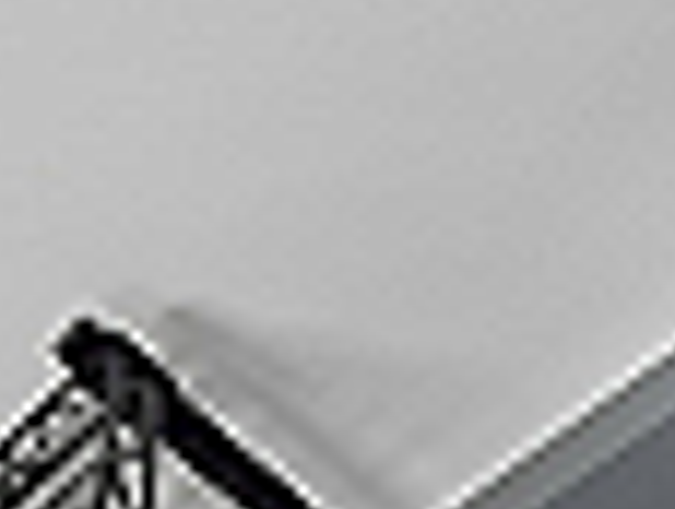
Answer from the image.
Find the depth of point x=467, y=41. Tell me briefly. Depth: 17.7 inches.
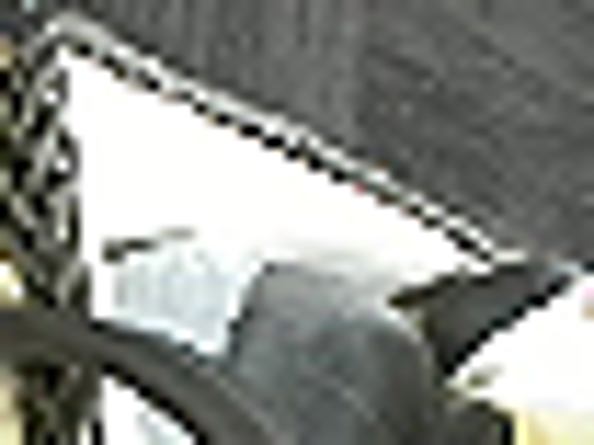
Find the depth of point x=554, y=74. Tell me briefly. Depth: 66.4 inches.
